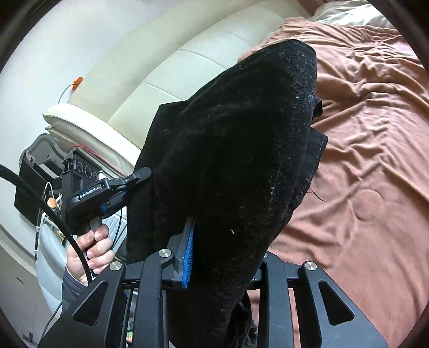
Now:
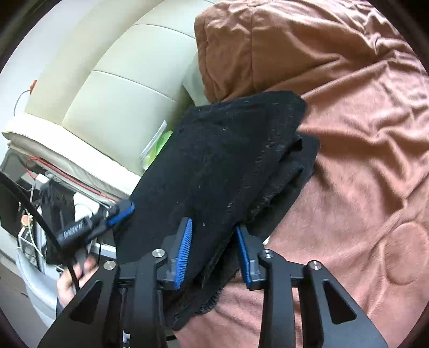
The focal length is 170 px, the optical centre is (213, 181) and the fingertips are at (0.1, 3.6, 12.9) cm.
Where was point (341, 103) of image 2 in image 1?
[329, 131]
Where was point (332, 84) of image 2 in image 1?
[324, 121]
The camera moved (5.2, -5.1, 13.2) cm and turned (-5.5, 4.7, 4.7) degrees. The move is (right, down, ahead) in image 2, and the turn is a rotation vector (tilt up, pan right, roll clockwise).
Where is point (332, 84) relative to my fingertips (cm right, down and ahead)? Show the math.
Same point in image 1: (324, 121)
Lens distortion: too large to triangulate
Depth by eye ≈ 15.2 cm
Right of the camera ≈ 15.5 cm
Down from the camera ≈ -12.6 cm
Offset = (right, down, depth) − fingertips = (15.5, -12.6, 15.2) − (0.1, 3.6, 12.9) = (15.4, -16.2, 2.3) cm
Between the fingers? no
